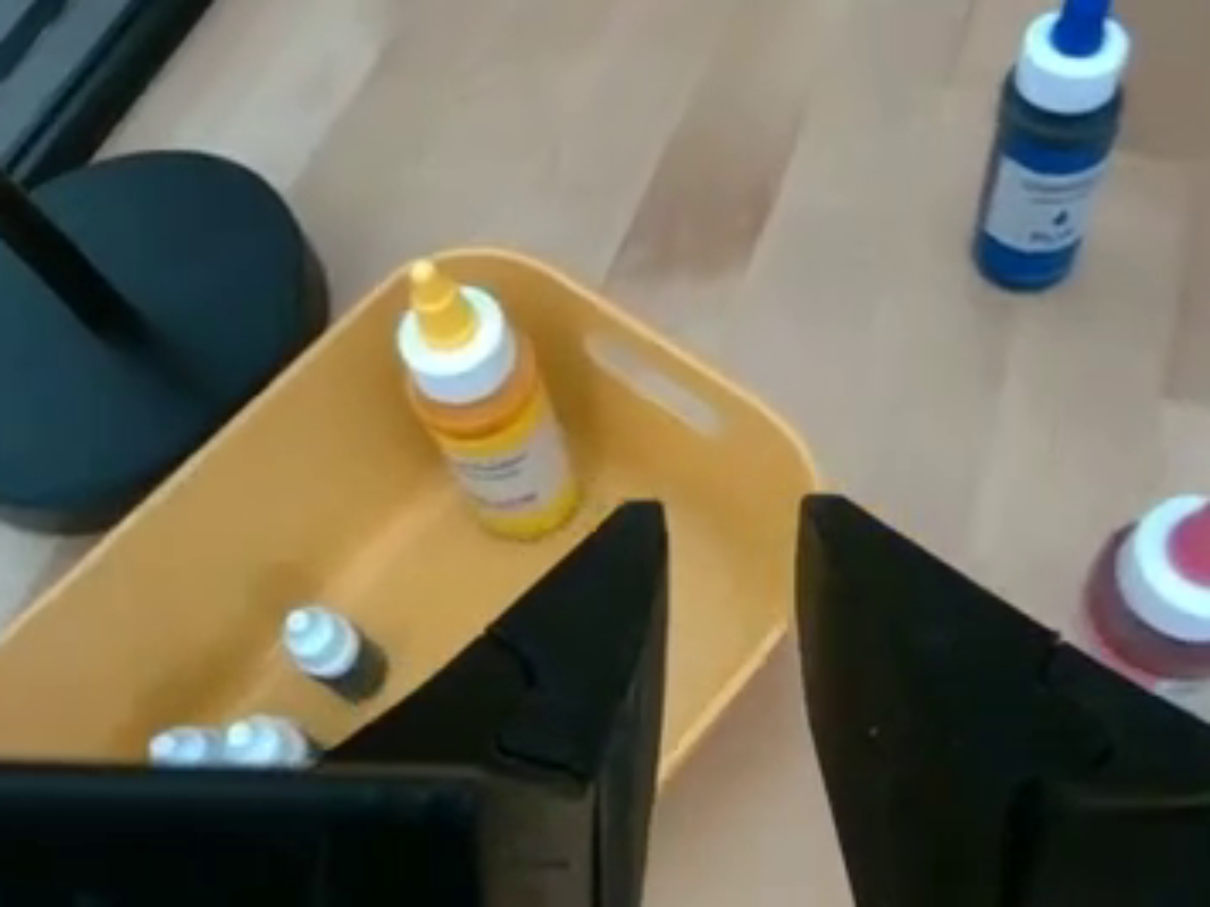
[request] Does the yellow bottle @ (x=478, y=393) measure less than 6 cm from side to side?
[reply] Yes.
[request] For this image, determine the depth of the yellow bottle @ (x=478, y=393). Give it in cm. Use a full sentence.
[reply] The distance between the lens and the yellow bottle @ (x=478, y=393) is 27.6 cm.
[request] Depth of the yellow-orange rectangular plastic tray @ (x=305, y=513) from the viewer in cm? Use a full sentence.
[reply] The distance from the camera to the yellow-orange rectangular plastic tray @ (x=305, y=513) is 31.9 cm.
